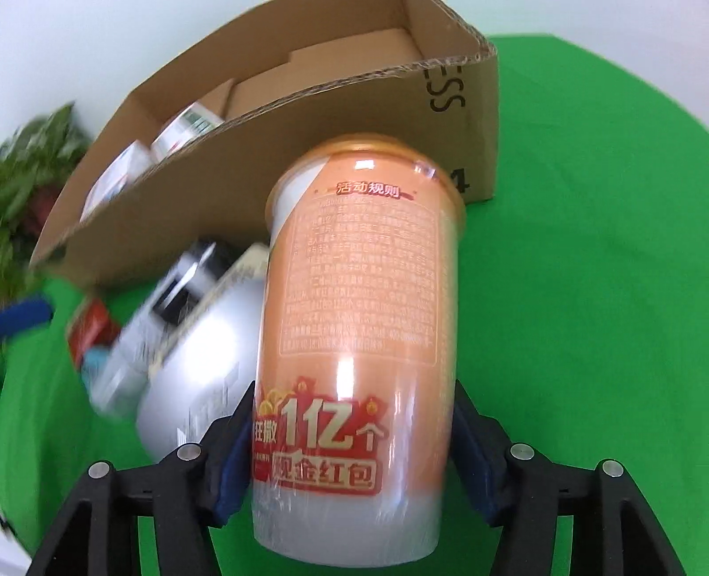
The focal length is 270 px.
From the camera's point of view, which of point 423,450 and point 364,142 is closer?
point 423,450

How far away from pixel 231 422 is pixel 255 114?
122mm

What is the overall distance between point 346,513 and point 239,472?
0.035 meters

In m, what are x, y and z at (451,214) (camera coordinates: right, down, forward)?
(0.035, -0.029, 0.091)

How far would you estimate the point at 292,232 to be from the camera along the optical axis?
0.080m

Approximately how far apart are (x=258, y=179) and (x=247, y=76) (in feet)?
1.180

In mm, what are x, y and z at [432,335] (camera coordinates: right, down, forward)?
(21, 10, 71)

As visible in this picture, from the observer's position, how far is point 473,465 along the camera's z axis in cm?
6.4

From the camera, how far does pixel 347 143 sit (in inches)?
3.33

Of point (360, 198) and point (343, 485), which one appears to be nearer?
point (343, 485)

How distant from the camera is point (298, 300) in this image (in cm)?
7.1

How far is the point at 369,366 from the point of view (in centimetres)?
6.3

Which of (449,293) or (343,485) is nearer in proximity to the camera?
(343,485)

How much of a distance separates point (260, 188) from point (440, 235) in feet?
0.340

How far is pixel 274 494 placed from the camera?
5.6 cm

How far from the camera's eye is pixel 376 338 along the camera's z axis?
65mm

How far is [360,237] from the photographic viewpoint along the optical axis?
7.2 centimetres
